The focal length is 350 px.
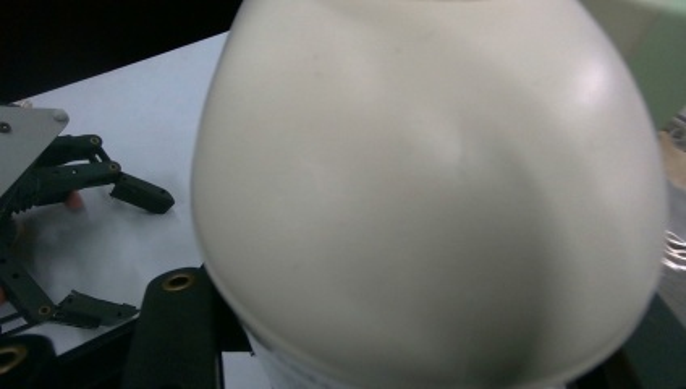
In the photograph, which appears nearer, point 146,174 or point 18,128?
point 18,128

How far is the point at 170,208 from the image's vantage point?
0.28 meters

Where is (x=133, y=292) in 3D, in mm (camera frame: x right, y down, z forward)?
(-145, 68, 243)

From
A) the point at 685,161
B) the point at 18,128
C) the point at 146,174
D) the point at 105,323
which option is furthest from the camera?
the point at 146,174

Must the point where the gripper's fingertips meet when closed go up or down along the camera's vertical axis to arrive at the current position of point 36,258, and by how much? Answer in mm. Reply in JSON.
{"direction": "down", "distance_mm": 38}

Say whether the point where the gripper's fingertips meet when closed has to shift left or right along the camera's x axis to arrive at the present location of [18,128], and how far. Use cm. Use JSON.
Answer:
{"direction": "left", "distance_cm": 16.7}

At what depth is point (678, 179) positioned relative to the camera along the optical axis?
0.25 metres

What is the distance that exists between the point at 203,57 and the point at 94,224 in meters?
0.22

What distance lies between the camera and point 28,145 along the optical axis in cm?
17.2

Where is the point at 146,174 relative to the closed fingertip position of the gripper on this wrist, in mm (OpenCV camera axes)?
(-178, -26, 191)

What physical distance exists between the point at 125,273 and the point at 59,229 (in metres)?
0.07

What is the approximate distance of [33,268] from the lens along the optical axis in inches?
9.86

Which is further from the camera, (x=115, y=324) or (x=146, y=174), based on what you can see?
(x=146, y=174)

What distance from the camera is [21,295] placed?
0.611 ft

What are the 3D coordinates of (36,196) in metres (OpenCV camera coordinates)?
(-0.185, 0.001, 0.212)

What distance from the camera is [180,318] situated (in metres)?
0.06

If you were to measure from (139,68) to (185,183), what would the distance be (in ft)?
0.59

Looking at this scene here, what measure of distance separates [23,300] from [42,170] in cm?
7.9

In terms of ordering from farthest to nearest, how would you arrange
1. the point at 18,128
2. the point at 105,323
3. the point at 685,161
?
the point at 685,161, the point at 105,323, the point at 18,128

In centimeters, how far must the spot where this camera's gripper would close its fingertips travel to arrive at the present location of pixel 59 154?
23.1

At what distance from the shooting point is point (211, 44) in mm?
411

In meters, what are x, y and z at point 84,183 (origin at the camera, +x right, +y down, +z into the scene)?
(-0.175, -0.008, 0.237)

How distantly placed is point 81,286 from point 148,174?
10.1 cm

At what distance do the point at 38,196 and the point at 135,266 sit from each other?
74mm

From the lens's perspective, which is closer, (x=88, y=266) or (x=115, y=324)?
(x=115, y=324)

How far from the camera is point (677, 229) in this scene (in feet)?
0.88

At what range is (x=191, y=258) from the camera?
25.8 centimetres
